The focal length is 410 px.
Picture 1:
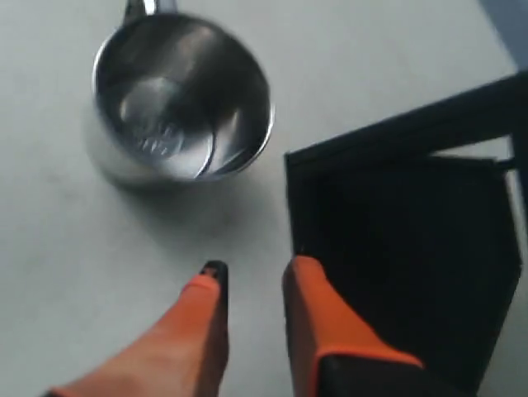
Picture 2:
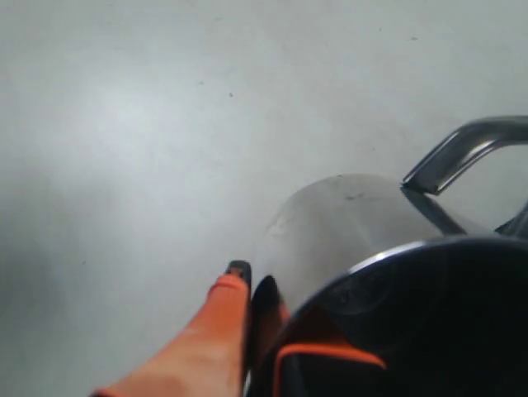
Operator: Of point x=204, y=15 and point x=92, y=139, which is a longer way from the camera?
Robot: Point x=204, y=15 is the more distant one.
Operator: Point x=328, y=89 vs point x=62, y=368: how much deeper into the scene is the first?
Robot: I'd say 12.2 cm.
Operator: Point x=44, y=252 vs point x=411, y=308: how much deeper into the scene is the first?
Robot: 13.5 cm.
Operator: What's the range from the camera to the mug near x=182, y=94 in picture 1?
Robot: I'd estimate 23.6 cm.
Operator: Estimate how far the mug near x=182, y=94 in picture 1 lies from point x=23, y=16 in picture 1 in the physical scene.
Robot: Somewhere around 9.4 cm.
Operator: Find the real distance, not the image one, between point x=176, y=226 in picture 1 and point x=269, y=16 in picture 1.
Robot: Around 17.0 cm.
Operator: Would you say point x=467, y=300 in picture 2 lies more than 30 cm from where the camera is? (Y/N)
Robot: N
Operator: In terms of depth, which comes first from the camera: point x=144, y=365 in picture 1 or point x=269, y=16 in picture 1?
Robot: Should be point x=144, y=365 in picture 1.
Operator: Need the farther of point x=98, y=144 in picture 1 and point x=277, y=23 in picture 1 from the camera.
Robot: Point x=277, y=23 in picture 1 is deeper.
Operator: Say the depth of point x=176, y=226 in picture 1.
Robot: It's about 24.3 cm away.
